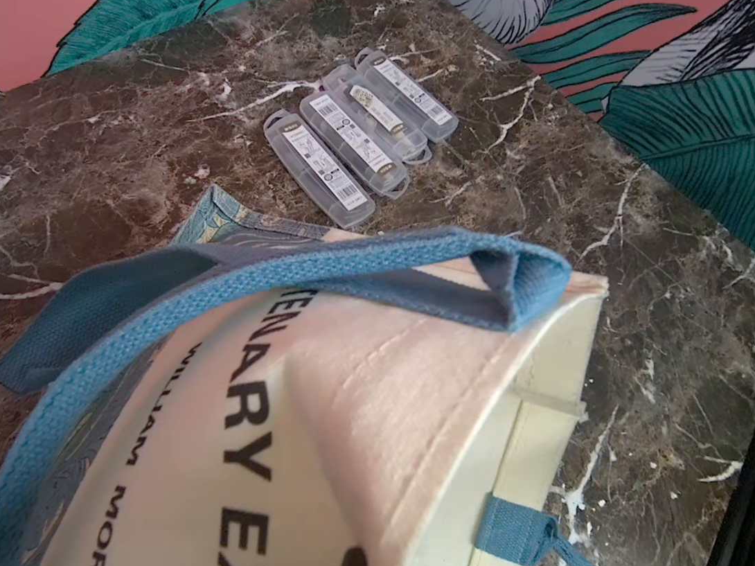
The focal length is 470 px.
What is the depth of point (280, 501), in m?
0.103
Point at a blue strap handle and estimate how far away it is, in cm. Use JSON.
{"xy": [526, 274], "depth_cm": 11.4}
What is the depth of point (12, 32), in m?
0.416
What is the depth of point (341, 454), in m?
0.099
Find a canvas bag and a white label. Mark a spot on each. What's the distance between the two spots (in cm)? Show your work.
Canvas bag: pixel (281, 381), depth ≈ 11.5 cm
White label: pixel (415, 92), depth ≈ 53.1 cm
Difference in the image plane ≈ 25.5 cm
Depth difference = 53.1 − 11.5 = 41.6 cm
Straight-line distance = √(difference in the image plane² + depth difference²) = √(25.5² + 41.6²) = 48.8 cm
